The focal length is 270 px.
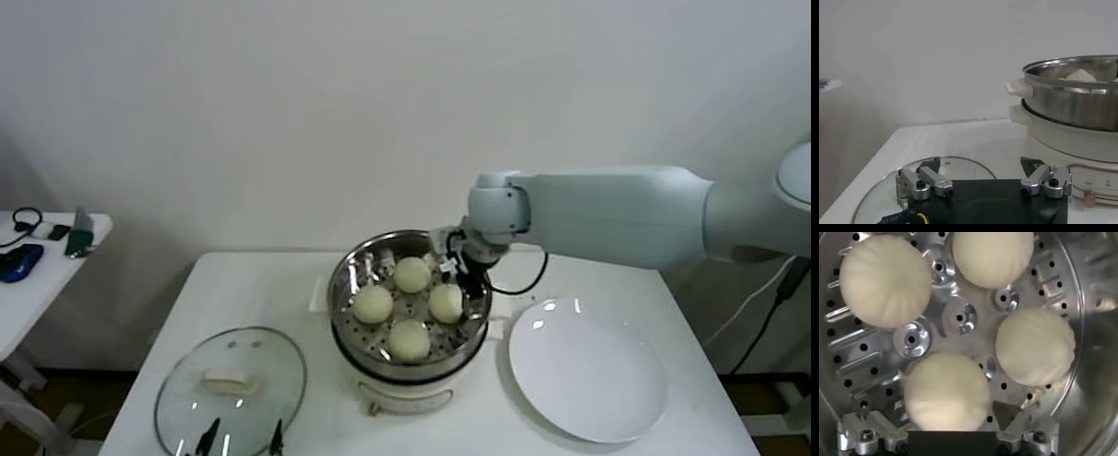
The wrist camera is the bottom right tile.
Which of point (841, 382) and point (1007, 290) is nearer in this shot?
point (841, 382)

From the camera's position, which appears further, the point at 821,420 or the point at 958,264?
the point at 958,264

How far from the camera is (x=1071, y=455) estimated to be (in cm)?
22.2

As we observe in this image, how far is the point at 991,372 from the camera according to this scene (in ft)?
0.869

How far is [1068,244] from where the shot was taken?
281mm

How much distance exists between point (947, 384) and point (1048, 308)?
0.136 m

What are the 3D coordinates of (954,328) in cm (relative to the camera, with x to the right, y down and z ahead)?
(-1.5, -1.4, 25.3)

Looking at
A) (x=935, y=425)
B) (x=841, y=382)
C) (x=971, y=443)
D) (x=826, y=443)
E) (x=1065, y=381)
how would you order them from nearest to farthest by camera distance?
(x=971, y=443)
(x=826, y=443)
(x=841, y=382)
(x=935, y=425)
(x=1065, y=381)

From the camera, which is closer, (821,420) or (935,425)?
(821,420)

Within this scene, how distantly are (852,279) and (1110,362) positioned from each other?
0.742 ft

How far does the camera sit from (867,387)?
0.220 meters

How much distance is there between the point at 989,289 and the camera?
0.848 feet

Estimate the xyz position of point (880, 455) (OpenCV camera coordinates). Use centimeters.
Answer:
(-4.8, 6.0, 13.7)

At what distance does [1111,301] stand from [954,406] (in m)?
0.172

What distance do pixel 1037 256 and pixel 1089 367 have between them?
0.399 ft

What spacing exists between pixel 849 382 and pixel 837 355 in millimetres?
25

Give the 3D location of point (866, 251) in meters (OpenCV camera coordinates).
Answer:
(-0.074, -0.067, 0.184)

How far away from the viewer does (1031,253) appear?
9.86 inches

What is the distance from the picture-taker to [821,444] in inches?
6.97

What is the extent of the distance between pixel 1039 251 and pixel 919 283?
146mm

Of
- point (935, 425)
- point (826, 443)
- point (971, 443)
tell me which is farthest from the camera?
point (935, 425)

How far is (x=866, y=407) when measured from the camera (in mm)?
221

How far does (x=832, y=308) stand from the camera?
20.9 centimetres
